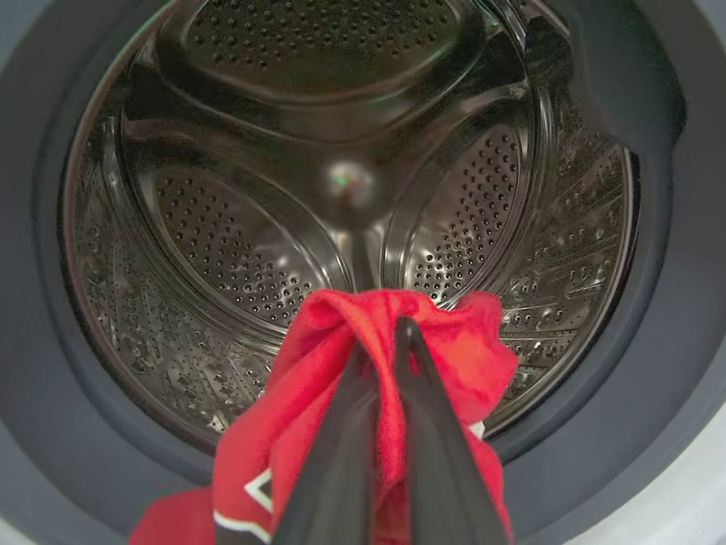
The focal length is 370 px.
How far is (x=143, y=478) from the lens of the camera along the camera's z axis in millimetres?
184

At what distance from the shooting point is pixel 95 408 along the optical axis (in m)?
0.18

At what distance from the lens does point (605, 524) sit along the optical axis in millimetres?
177

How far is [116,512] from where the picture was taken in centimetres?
15.9
